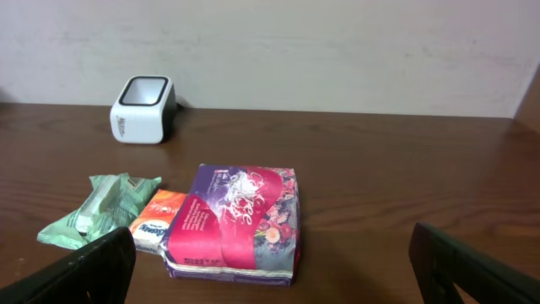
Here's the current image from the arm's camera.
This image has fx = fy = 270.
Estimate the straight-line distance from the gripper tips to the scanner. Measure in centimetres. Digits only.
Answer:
41.7
